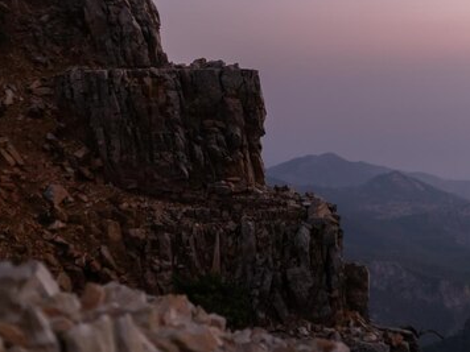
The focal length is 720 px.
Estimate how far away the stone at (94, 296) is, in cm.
693.0
